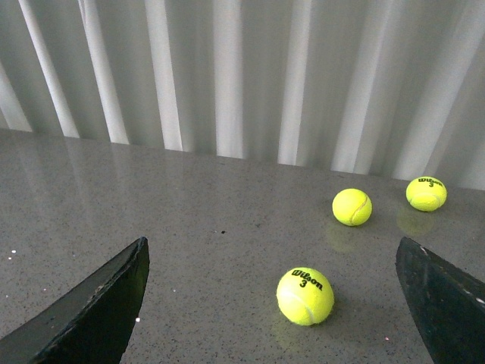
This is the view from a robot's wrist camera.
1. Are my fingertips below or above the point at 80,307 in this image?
In the image, the fingertips are above the point at 80,307.
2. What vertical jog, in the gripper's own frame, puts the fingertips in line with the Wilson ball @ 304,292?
It's 216mm down in the gripper's frame.
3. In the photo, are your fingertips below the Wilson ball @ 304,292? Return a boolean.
False.
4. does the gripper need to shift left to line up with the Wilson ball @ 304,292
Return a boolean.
false
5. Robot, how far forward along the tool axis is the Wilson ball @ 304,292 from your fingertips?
168mm ahead.
